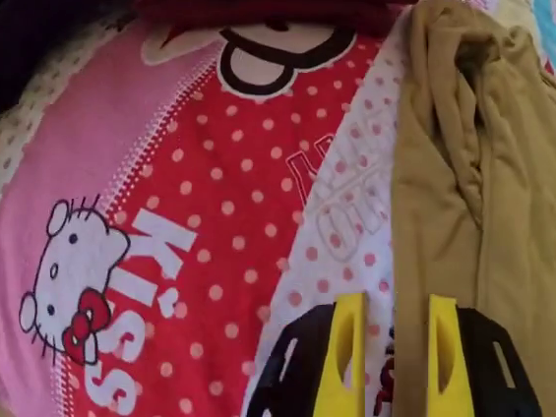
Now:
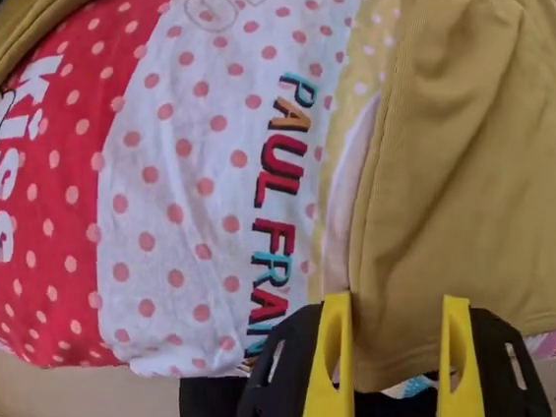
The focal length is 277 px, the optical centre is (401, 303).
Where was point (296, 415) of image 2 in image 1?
on the gripper
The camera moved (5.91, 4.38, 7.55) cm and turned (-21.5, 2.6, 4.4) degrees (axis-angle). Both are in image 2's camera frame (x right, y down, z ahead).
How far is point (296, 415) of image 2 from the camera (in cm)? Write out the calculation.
In image 1: it moves with the camera, so can't triangulate
Estimated depth: about 7.2 cm
